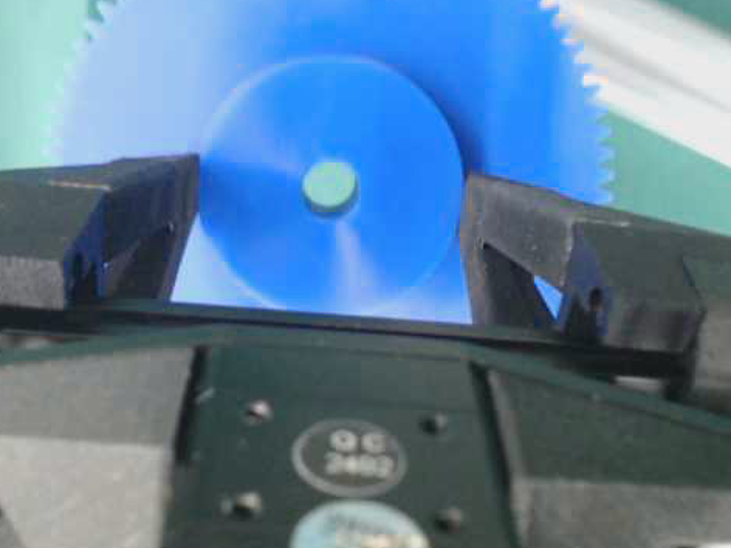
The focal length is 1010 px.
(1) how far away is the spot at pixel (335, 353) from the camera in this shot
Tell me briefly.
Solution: 10 centimetres from the camera.
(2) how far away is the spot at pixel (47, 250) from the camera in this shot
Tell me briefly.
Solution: 12 centimetres from the camera.
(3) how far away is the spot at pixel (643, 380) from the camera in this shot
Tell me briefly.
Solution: 13 centimetres from the camera.
